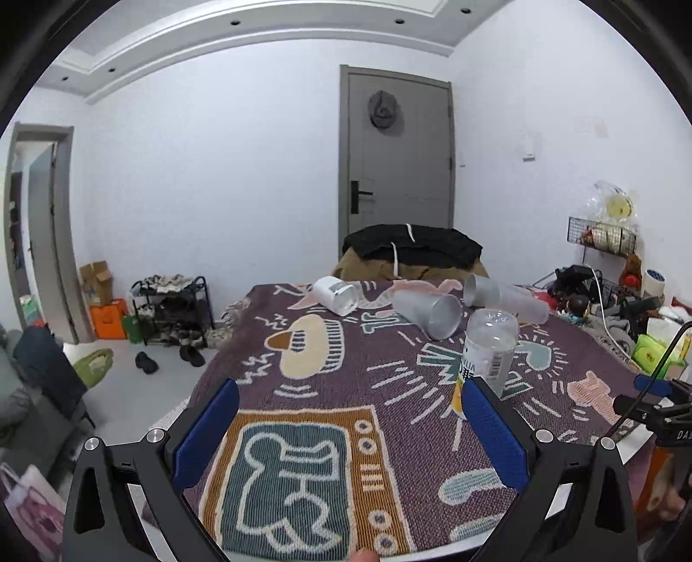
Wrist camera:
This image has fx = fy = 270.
Query: between the point at <273, 77> and the point at <229, 451> which is further from camera
Result: The point at <273, 77>
Query: Let me know the depth of the point at <317, 204>.
Result: 5.7 ft
Query: camera to the point at <289, 272> distance pls
Result: 6.2 ft
